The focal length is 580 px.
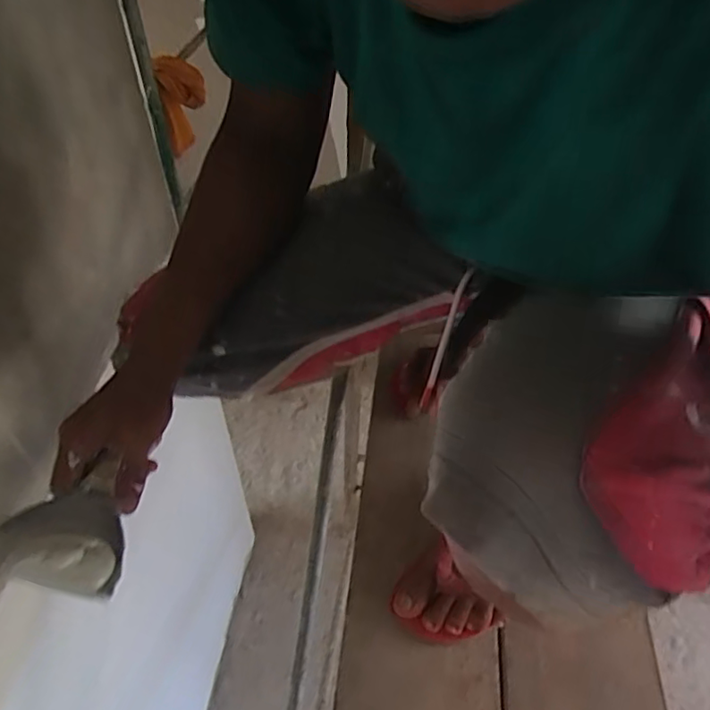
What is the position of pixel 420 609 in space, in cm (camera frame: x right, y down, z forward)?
(6.3, 24.4, 55.9)

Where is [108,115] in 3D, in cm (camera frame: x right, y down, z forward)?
(-34.2, -33.2, 80.7)

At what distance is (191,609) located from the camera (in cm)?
157.2

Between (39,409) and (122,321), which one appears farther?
(39,409)

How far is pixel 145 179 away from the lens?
36.43 inches

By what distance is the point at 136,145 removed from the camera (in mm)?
879

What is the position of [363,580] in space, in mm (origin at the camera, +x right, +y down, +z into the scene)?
(9, 233, 600)

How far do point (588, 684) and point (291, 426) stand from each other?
1.902 meters

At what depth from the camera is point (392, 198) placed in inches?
21.13

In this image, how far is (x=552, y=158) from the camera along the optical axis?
0.803 feet

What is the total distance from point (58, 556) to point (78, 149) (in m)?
0.578

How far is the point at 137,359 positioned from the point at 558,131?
365mm

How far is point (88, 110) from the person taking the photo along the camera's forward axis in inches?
29.92

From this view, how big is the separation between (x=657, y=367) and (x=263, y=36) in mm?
315

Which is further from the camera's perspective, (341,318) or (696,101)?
(341,318)

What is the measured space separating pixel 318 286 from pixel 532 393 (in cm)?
28.9

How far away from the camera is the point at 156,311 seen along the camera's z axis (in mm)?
492

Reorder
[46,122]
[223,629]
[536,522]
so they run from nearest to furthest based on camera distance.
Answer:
[536,522], [46,122], [223,629]

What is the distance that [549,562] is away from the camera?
220 mm

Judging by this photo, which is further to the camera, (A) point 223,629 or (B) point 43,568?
(A) point 223,629

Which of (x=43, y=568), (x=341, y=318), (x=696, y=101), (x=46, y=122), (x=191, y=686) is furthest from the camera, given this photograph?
(x=191, y=686)

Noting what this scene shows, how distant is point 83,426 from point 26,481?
0.342 meters

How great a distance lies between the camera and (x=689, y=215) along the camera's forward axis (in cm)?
20.4
